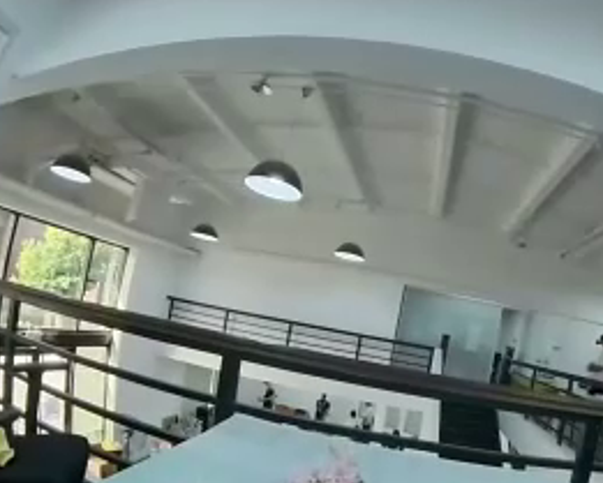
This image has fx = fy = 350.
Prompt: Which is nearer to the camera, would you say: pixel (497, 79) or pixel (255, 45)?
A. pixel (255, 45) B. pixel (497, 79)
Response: B.

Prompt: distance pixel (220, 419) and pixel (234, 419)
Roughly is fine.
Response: 0.2 metres

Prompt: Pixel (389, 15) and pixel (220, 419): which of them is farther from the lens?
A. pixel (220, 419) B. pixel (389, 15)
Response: B.

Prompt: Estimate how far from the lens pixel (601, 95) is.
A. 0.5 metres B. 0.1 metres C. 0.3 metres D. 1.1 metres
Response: D.

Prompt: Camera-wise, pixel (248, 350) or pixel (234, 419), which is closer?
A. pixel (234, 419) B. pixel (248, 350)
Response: A.

